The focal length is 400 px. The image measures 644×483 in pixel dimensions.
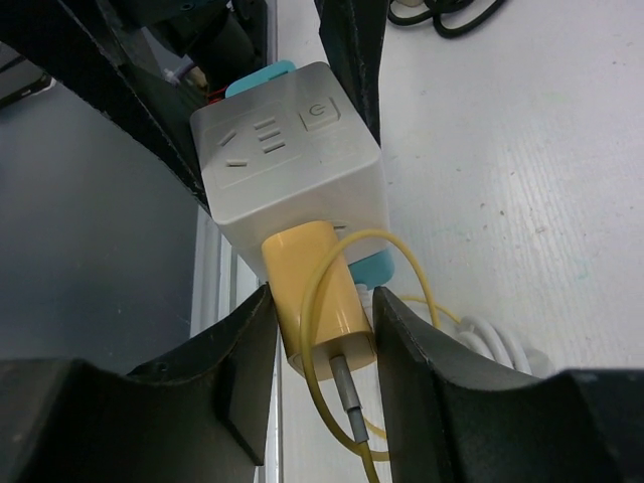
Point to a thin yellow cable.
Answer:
[421,275]

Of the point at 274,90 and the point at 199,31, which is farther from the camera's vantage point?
the point at 199,31

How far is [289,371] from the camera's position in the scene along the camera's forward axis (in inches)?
12.49

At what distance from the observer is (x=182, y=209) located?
0.418 meters

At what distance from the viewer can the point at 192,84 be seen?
476mm

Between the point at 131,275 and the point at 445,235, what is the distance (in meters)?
0.323

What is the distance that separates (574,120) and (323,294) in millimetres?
277

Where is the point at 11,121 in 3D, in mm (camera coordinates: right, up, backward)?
(-512, 204, -629)

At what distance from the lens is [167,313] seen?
381 millimetres

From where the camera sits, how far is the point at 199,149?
143 millimetres

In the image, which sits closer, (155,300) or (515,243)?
(515,243)

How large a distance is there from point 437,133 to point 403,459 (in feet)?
0.981

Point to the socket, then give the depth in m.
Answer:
(292, 151), 0.133 m

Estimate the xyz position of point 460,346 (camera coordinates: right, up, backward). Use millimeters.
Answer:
(29, -22, -89)

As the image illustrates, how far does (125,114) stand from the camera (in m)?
0.114

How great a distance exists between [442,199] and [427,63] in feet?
0.457

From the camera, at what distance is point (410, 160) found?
13.27 inches

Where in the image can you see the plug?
[322, 292]

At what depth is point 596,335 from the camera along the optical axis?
0.248m

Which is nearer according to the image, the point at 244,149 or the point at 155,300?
the point at 244,149
